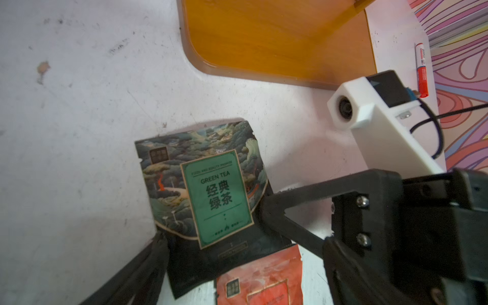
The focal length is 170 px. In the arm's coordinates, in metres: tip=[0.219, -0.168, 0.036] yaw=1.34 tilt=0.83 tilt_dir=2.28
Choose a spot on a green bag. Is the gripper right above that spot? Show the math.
Green bag: pixel (216, 195)
Spot straight below the gripper: (228, 236)
Offset right in the picture ≈ -0.010 m
Offset up in the picture ≈ 0.025 m
Picture right, in the arm's axes = (cos(yaw), sin(yaw)) = (cos(1.34), sin(1.34)) = (0.229, 0.973)
Picture up, in the arm's axes = (-sin(yaw), cos(yaw)) = (-0.973, 0.229)
Move = offset right × picture right + offset up × picture up = -0.010 × (0.229, 0.973) + 0.025 × (-0.973, 0.229) = (-0.027, -0.004) m
Goal = tip + move = (0.219, -0.168) + (-0.027, -0.004) = (0.192, -0.172) m
Length of the move = √((-0.027)² + (-0.004)²) = 0.027 m
Lined up (within 0.02 m)? 0.027 ≥ 0.02, so no
